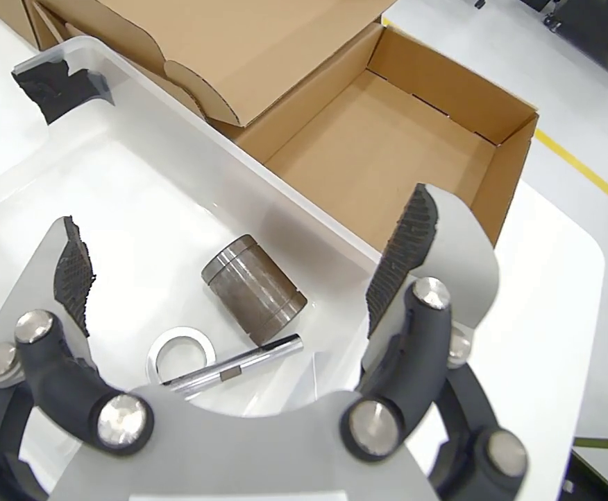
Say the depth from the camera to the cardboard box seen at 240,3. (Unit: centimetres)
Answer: 31.5 cm.
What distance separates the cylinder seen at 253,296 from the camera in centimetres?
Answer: 24.7 cm.
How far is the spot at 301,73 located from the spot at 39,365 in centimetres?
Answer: 25.9 cm.
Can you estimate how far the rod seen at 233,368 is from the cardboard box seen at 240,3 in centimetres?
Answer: 36.2 cm.
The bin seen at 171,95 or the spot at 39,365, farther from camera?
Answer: The bin seen at 171,95.
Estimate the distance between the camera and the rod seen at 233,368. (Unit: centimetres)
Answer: 26.0 cm.
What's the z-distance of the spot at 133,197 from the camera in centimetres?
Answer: 28.2 cm.
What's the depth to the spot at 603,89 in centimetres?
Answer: 240.9 cm.
